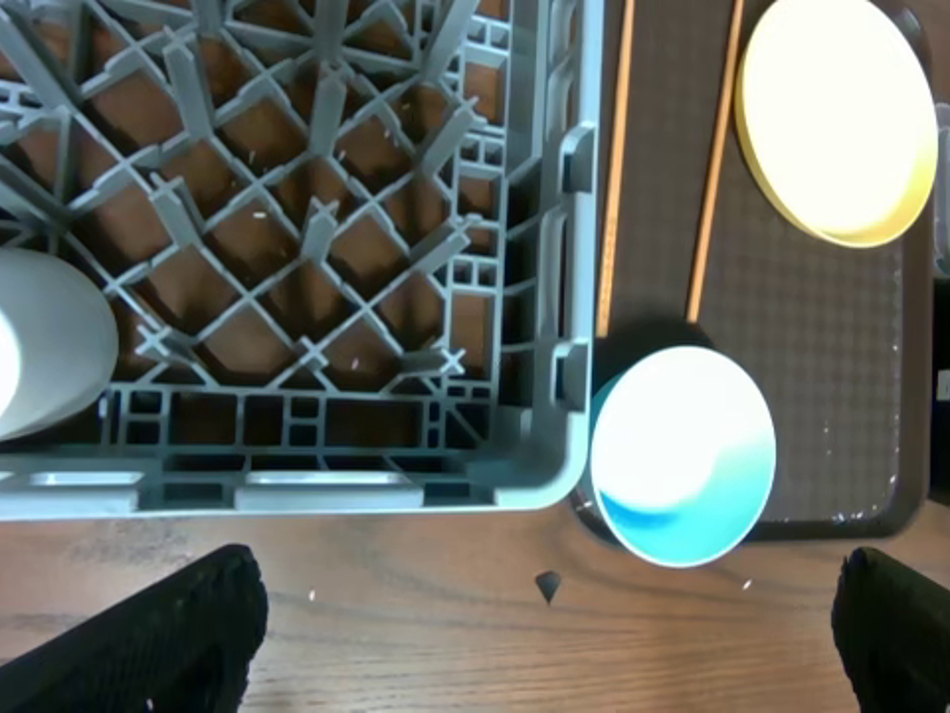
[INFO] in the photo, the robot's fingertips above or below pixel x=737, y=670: Above.
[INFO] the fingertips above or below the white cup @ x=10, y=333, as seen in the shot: Below.
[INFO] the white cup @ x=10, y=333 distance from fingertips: 195 millimetres.
